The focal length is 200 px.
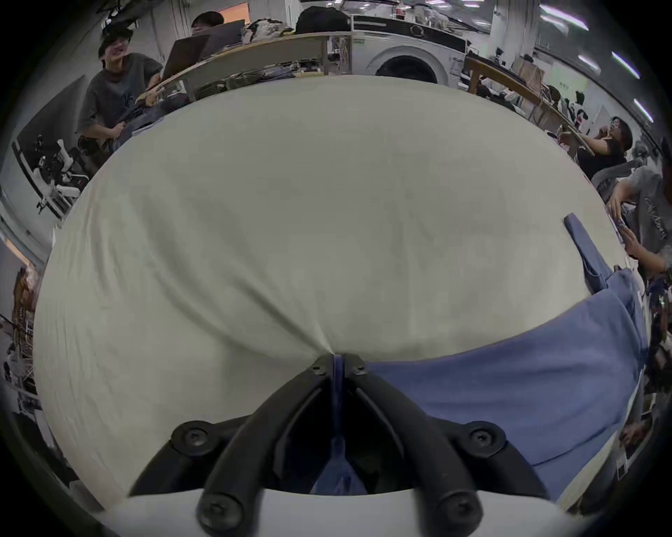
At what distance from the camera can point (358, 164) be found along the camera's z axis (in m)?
0.182

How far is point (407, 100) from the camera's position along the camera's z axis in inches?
10.63

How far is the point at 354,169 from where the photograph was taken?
18.2 cm

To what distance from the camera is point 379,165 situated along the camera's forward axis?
0.182 meters

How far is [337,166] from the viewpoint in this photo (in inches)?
7.19
